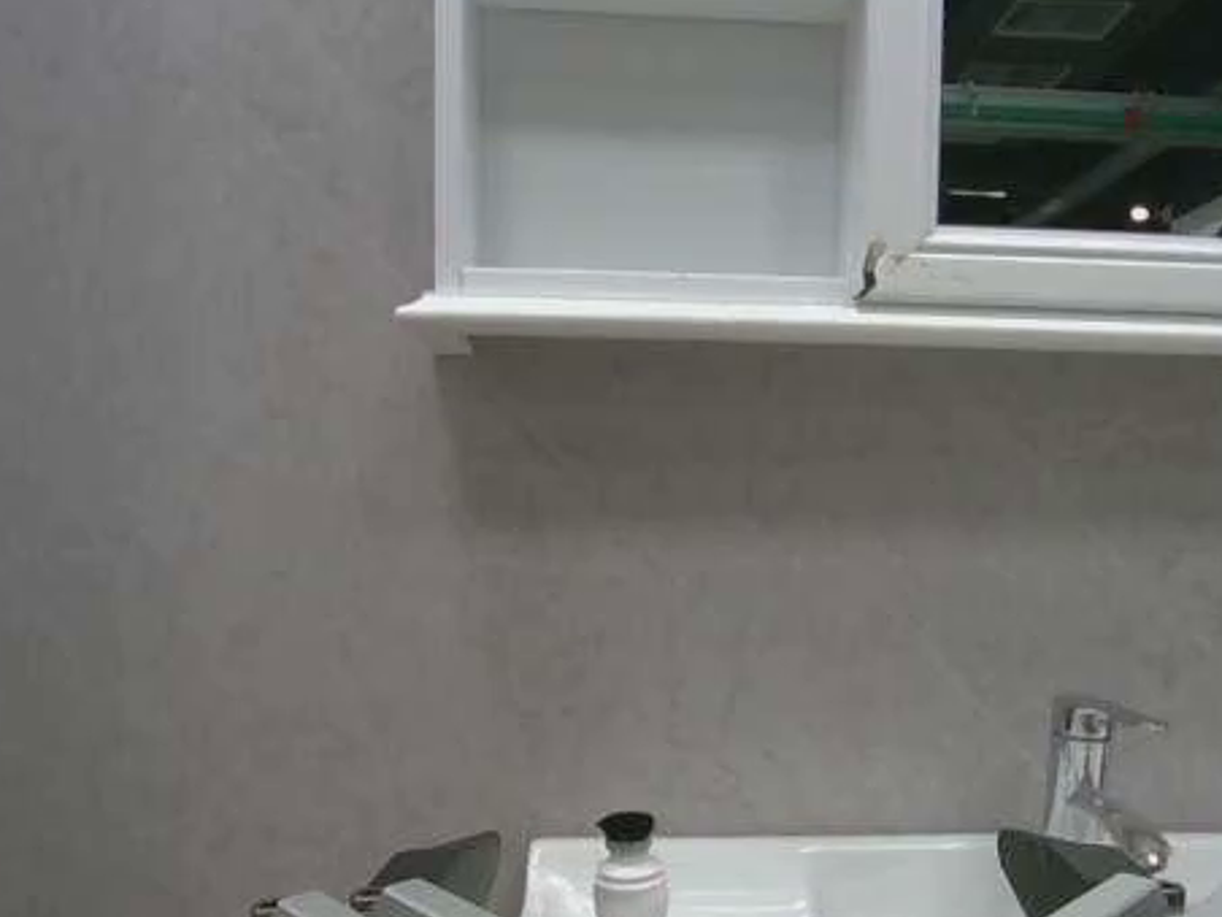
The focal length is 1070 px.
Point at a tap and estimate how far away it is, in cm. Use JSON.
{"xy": [1085, 815], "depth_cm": 73.6}
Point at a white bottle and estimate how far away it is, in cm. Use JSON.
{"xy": [628, 877], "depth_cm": 57.5}
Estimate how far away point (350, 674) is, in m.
0.790
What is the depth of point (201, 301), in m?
0.760
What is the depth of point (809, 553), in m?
0.804
